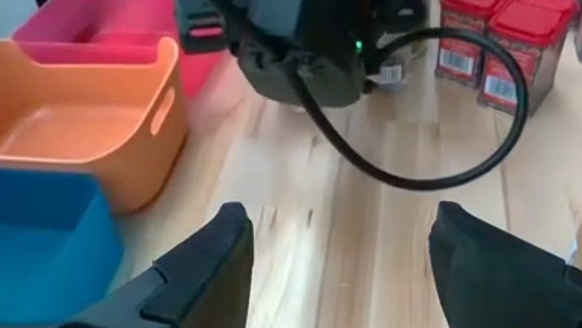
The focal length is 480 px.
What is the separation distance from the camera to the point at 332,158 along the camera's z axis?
398 mm

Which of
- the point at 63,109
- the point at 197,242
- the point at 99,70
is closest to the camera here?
the point at 197,242

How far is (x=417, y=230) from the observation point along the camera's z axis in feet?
1.120

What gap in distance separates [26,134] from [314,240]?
30.6 cm

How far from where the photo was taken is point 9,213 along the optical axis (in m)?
0.382

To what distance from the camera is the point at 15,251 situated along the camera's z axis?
37.6 cm

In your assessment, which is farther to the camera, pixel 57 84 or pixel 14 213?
pixel 57 84

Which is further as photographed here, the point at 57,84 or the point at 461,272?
the point at 57,84

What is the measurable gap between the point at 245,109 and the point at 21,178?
0.195 metres

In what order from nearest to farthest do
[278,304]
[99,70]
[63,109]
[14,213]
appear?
1. [278,304]
2. [14,213]
3. [99,70]
4. [63,109]

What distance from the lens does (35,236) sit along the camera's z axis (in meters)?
0.383

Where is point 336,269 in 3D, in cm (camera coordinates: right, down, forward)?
(3.1, 7.1, 33.1)

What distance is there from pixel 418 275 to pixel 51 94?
0.380 m

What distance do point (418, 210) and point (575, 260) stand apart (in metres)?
0.135

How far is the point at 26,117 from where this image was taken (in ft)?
1.563

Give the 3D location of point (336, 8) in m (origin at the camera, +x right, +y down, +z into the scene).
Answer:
(0.020, -0.069, 0.212)

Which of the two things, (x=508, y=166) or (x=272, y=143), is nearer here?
(x=508, y=166)

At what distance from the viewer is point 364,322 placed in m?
0.303

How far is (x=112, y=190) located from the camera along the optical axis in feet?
1.148

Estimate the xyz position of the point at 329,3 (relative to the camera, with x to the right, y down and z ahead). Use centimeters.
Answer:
(1.7, -7.0, 20.8)

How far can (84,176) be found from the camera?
32.7 cm

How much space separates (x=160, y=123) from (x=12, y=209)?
13.4 centimetres
